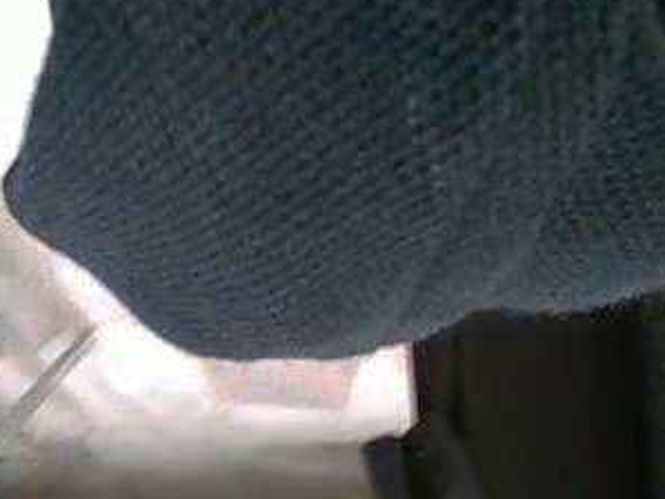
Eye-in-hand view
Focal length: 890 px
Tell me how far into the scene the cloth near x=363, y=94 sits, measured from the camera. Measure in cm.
8.6

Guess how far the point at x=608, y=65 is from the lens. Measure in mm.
89

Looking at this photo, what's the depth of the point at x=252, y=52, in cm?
8.6

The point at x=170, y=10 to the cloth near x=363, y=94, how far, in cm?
2.0

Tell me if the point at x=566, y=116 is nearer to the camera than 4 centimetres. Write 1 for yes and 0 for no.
0

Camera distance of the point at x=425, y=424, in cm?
70.7

